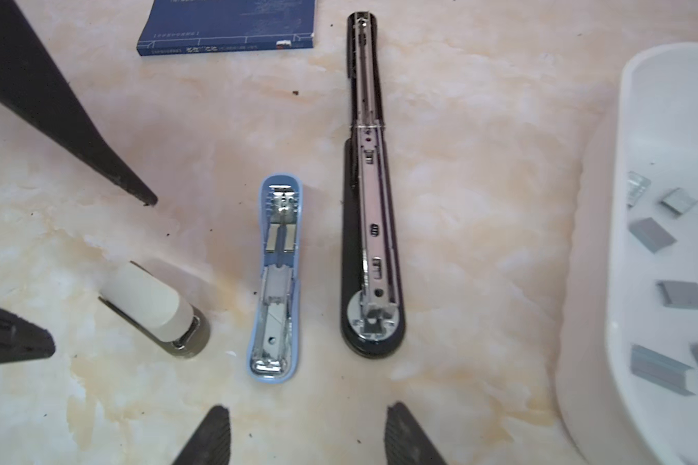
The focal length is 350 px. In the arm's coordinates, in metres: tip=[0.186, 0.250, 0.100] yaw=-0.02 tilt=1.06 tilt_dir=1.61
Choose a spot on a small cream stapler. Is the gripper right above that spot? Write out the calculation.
Small cream stapler: pixel (151, 306)
Where the gripper would land: (322, 445)
Offset right in the picture ~ -0.084 m
Offset up in the picture ~ 0.056 m
Picture right, in the arm's axes = (cos(yaw), sin(yaw)) = (cos(-0.02), sin(-0.02)) = (1.000, -0.020)
Picture up, in the arm's axes = (-sin(yaw), cos(yaw)) = (0.020, 1.000)
Move = offset right * picture right + offset up * picture up = -0.084 * (1.000, -0.020) + 0.056 * (0.020, 1.000) = (-0.083, 0.058) m
New position = tip + move = (0.186, 0.250) + (-0.083, 0.058) = (0.103, 0.308) m
Distance to move = sqrt((-0.083)**2 + 0.058**2) = 0.101 m
Lined up (within 0.02 m)? 0.101 >= 0.02, so no
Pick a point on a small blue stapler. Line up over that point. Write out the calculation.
Small blue stapler: pixel (276, 280)
Where the gripper would land: (322, 445)
Offset right in the picture ~ -0.024 m
Offset up in the picture ~ 0.079 m
Picture right, in the arm's axes = (cos(yaw), sin(yaw)) = (cos(-0.02), sin(-0.02)) = (1.000, -0.020)
Picture up, in the arm's axes = (-sin(yaw), cos(yaw)) = (0.020, 1.000)
Move = offset right * picture right + offset up * picture up = -0.024 * (1.000, -0.020) + 0.079 * (0.020, 1.000) = (-0.022, 0.079) m
New position = tip + move = (0.186, 0.250) + (-0.022, 0.079) = (0.164, 0.329) m
Distance to move = sqrt((-0.022)**2 + 0.079**2) = 0.082 m
Already lined up (within 0.02 m)? 0.082 >= 0.02, so no
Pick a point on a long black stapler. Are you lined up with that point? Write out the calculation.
Long black stapler: pixel (370, 215)
Where the gripper would land: (322, 445)
Offset right in the picture ~ 0.034 m
Offset up in the picture ~ 0.109 m
Picture right, in the arm's axes = (cos(yaw), sin(yaw)) = (cos(-0.02), sin(-0.02)) = (1.000, -0.020)
Picture up, in the arm's axes = (-sin(yaw), cos(yaw)) = (0.020, 1.000)
Move = offset right * picture right + offset up * picture up = 0.034 * (1.000, -0.020) + 0.109 * (0.020, 1.000) = (0.036, 0.108) m
New position = tip + move = (0.186, 0.250) + (0.036, 0.108) = (0.222, 0.358) m
Distance to move = sqrt(0.036**2 + 0.108**2) = 0.114 m
Lined up (within 0.02 m)? 0.114 >= 0.02, so no
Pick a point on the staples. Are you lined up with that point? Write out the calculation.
Staples: pixel (681, 294)
Where the gripper would land: (322, 445)
Offset right in the picture ~ 0.199 m
Offset up in the picture ~ 0.064 m
Picture right, in the arm's axes = (cos(yaw), sin(yaw)) = (cos(-0.02), sin(-0.02)) = (1.000, -0.020)
Picture up, in the arm's axes = (-sin(yaw), cos(yaw)) = (0.020, 1.000)
Move = offset right * picture right + offset up * picture up = 0.199 * (1.000, -0.020) + 0.064 * (0.020, 1.000) = (0.200, 0.060) m
New position = tip + move = (0.186, 0.250) + (0.200, 0.060) = (0.386, 0.310) m
Distance to move = sqrt(0.200**2 + 0.060**2) = 0.209 m
Lined up (within 0.02 m)? 0.209 >= 0.02, so no
